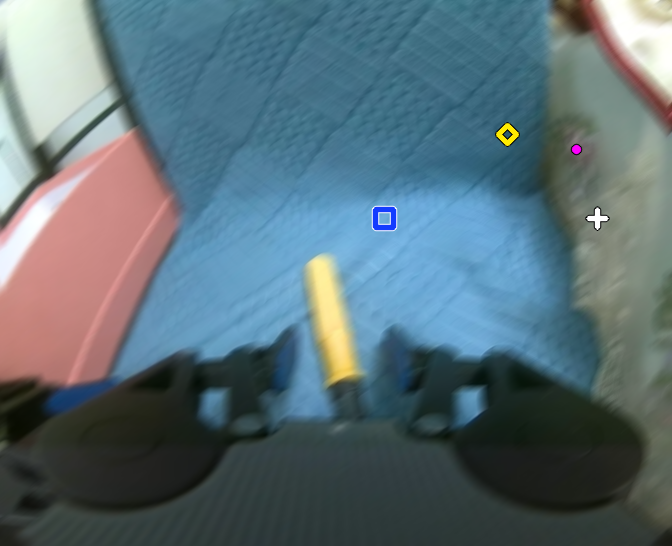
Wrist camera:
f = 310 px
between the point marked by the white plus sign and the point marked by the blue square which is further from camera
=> point marked by the blue square
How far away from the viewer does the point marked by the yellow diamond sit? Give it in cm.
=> 19.6
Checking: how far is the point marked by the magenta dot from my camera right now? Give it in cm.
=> 16.6
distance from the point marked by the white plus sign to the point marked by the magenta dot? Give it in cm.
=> 5.8
